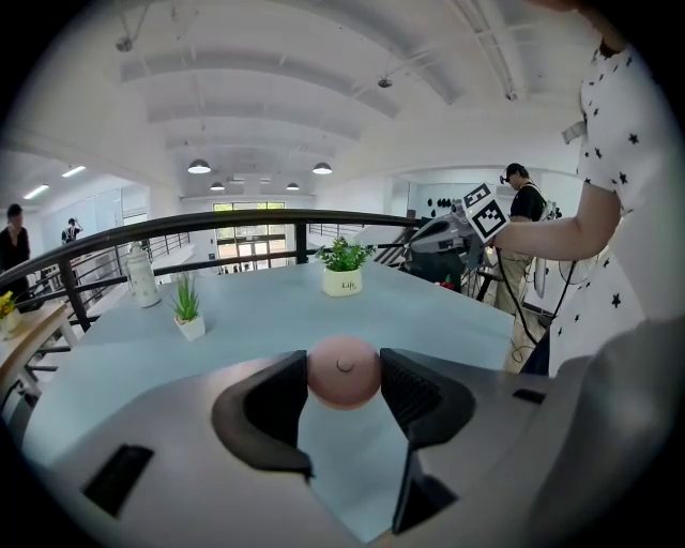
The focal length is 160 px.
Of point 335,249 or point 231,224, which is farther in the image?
point 231,224

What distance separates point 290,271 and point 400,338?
0.516 m

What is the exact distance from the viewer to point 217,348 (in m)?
0.244

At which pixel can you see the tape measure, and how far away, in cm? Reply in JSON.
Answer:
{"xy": [345, 371], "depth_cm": 8.9}

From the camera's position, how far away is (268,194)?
5.347 metres

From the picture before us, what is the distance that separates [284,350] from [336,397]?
0.730ft

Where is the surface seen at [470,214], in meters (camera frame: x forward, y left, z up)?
(0.219, -0.213, 0.102)

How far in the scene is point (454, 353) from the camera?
26.4 cm

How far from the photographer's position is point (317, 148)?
4179mm

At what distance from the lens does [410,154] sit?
3.168m

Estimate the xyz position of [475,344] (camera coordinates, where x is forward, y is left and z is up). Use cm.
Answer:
(28.1, -29.3, -15.1)

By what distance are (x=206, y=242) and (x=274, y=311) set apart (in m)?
6.676

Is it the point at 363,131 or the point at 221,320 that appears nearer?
the point at 221,320

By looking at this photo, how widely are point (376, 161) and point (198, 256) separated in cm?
661.0

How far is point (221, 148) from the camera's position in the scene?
3228 mm

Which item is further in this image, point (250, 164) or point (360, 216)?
point (250, 164)

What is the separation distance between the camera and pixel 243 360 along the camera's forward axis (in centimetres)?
23.2

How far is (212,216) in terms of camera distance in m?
0.560
